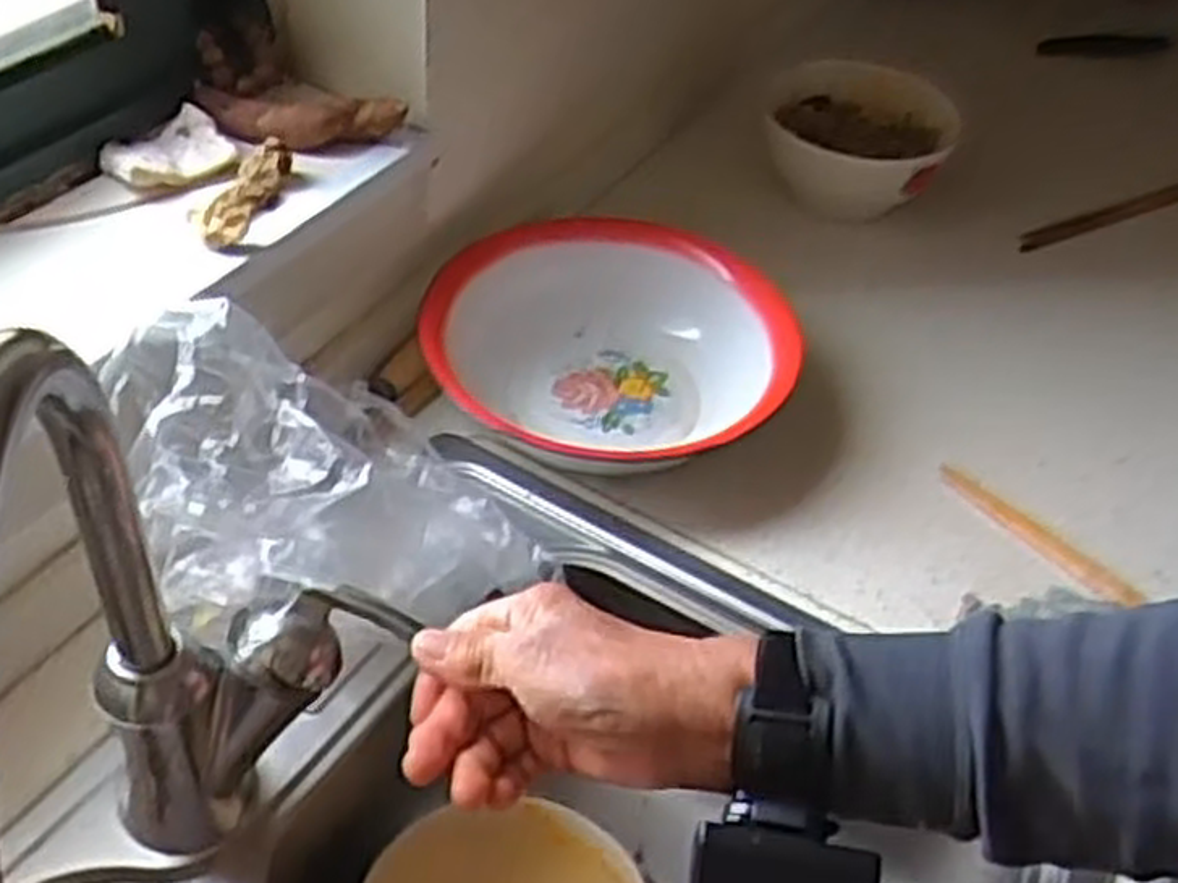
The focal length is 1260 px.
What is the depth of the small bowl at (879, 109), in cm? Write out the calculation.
Edges: (766, 130), (960, 130)
Real span: about 15.6 cm
Span in pixels = 960 - 766 = 194 px
Distance = focal length * real span / span in pixels = 1260 * 15.6 / 194 = 101.3 cm
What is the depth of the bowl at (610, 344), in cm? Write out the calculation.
Edges: (419, 344), (804, 344)
Real span: about 25.4 cm
Span in pixels = 804 - 419 = 385 px
Distance = focal length * real span / span in pixels = 1260 * 25.4 / 385 = 83.1 cm
